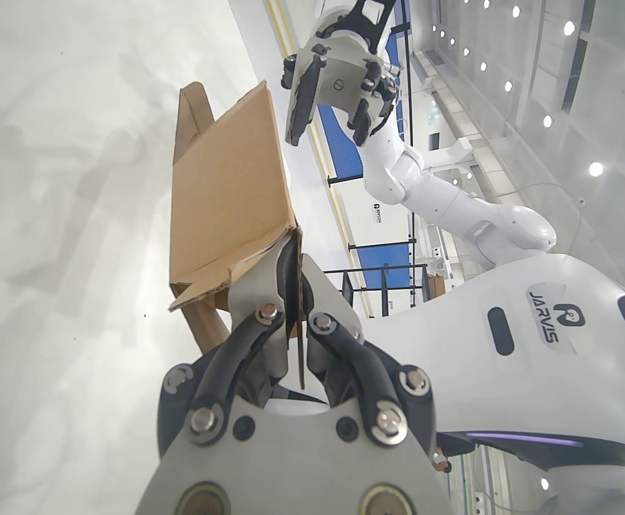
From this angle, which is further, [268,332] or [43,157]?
[43,157]

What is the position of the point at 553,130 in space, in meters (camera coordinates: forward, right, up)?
(3.566, 3.690, 1.941)

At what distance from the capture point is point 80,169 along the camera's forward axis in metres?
0.199

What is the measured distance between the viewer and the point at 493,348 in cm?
32.8

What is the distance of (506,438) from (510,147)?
5852 millimetres

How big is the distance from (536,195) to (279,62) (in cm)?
454.3

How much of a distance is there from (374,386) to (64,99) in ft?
1.049

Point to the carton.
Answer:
(227, 190)

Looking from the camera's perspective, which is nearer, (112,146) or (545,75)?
(112,146)

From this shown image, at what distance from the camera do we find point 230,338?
78 mm

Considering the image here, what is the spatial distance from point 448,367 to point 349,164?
3.176m

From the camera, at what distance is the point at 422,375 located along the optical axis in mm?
73

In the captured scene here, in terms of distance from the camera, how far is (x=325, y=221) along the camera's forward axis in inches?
124.87

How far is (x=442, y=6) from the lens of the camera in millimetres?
4993

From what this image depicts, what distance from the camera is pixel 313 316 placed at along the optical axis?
9.1 centimetres

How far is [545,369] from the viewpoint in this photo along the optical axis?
276mm

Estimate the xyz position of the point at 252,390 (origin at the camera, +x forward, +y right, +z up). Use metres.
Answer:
(0.077, -0.020, -0.044)

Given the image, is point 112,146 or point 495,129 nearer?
point 112,146
